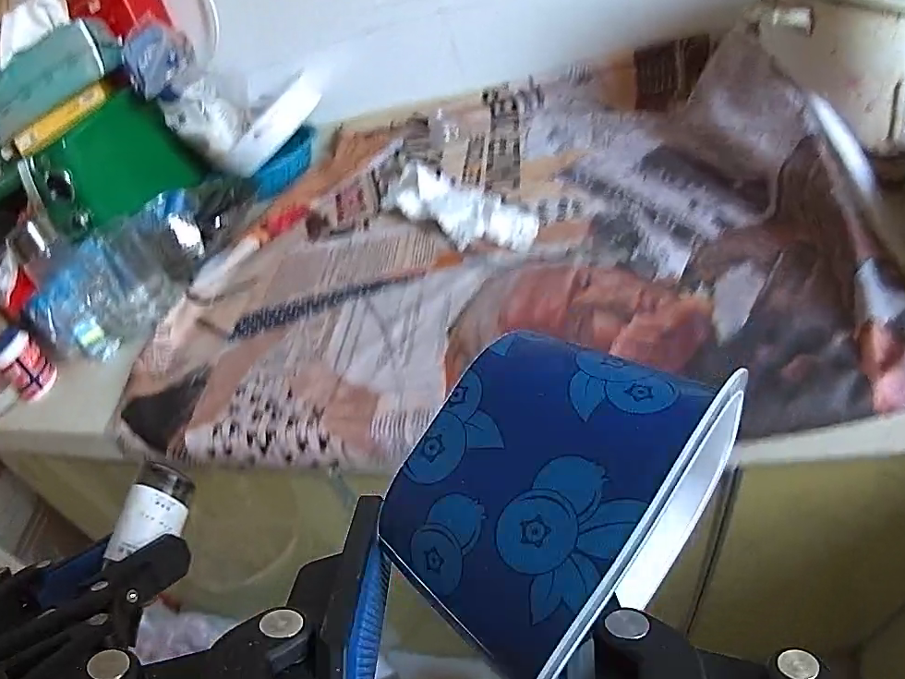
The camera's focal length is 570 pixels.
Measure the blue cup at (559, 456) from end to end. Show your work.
True size ~ 5.5 cm
Opposite edges: (443, 617), (627, 363)
Size in the image = sqrt((627 - 443)**2 + (617 - 363)**2) = 314 px
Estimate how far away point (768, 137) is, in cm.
41.9
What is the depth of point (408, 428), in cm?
37.5
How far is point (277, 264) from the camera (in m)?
0.584
